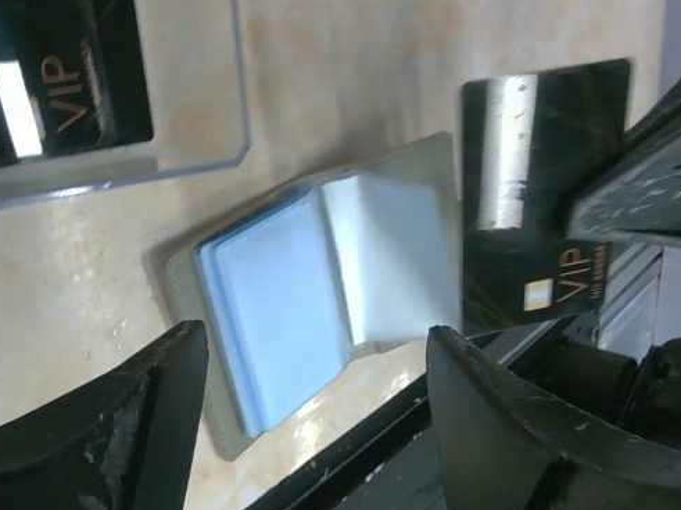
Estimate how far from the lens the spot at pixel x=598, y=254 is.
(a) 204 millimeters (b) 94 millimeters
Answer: a
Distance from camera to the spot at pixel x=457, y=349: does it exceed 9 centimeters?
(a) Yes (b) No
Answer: a
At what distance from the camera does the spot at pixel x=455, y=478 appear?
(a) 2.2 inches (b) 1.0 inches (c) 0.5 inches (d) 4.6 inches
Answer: d
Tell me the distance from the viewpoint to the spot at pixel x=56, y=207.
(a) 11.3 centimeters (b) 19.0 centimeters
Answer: b
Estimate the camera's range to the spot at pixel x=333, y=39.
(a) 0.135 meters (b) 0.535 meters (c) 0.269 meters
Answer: c
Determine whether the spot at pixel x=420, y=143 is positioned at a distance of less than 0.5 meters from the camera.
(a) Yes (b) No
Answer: a
